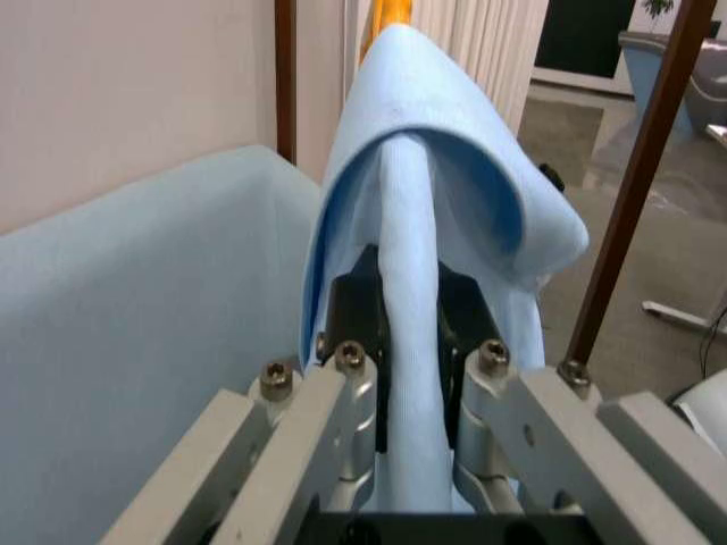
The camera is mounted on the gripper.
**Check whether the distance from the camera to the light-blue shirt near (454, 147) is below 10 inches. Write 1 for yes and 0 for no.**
1

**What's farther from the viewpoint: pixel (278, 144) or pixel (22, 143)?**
pixel (278, 144)

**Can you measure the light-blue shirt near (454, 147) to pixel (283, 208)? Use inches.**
about 26.1 inches

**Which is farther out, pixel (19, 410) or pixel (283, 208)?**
pixel (283, 208)

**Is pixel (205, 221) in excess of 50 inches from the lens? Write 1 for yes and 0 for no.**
0

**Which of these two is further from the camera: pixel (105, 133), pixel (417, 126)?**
pixel (105, 133)

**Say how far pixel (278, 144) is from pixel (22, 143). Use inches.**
about 18.7 inches

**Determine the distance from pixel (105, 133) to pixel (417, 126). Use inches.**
about 22.8 inches

